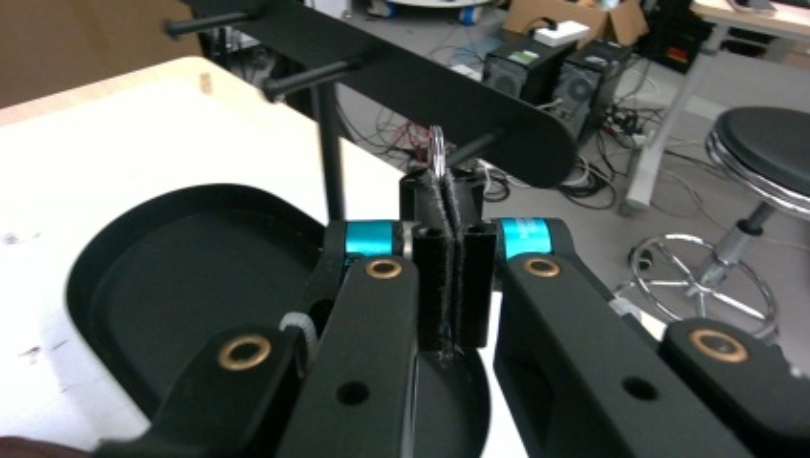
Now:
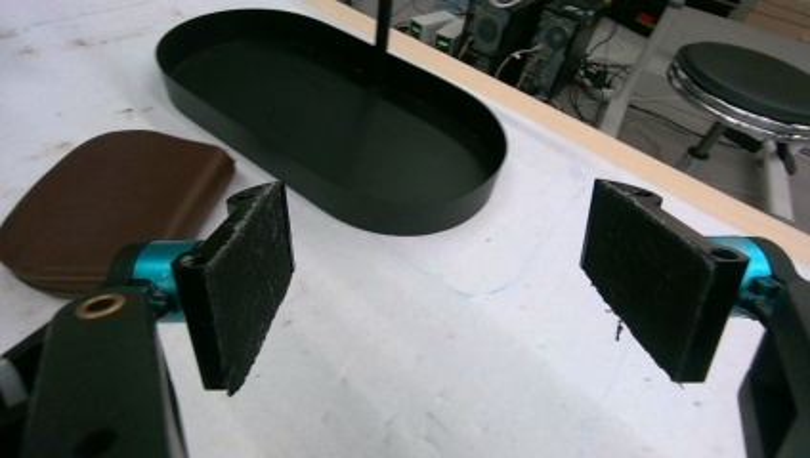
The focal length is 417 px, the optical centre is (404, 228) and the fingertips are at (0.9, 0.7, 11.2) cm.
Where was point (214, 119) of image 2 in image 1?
[124, 373]
